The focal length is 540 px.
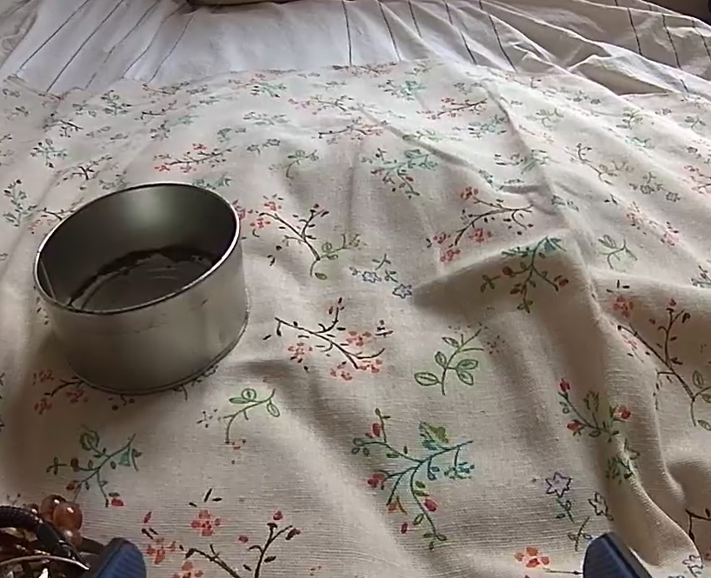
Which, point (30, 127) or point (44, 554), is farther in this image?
point (30, 127)

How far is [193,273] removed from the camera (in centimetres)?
27.4

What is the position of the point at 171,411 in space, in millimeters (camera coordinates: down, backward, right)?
(50, -215, -79)

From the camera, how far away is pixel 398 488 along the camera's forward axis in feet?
0.613

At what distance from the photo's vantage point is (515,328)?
0.226 m

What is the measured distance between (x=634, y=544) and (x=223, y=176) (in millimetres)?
316

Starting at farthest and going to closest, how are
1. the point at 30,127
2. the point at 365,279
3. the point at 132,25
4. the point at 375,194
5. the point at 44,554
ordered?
the point at 132,25, the point at 30,127, the point at 375,194, the point at 365,279, the point at 44,554

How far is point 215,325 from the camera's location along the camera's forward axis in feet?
0.744

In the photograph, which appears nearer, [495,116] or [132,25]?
[495,116]

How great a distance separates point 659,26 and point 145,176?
72.3 centimetres

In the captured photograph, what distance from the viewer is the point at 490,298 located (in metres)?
0.244

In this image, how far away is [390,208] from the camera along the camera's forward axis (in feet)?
1.016

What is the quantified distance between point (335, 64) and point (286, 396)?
459 millimetres

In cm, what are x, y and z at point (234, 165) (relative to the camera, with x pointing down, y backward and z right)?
(-8.7, -35.7, -8.2)

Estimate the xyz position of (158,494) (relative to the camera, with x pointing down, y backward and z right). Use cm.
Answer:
(7.4, -18.0, -7.5)

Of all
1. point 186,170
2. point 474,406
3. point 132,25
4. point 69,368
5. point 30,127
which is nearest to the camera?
point 474,406

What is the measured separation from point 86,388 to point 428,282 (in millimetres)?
173

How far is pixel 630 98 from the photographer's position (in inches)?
20.04

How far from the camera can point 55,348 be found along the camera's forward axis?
0.238m

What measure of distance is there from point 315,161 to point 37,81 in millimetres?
472

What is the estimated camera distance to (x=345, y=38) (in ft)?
2.075

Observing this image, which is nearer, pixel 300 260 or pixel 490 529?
pixel 490 529

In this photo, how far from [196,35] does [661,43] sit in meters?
0.659
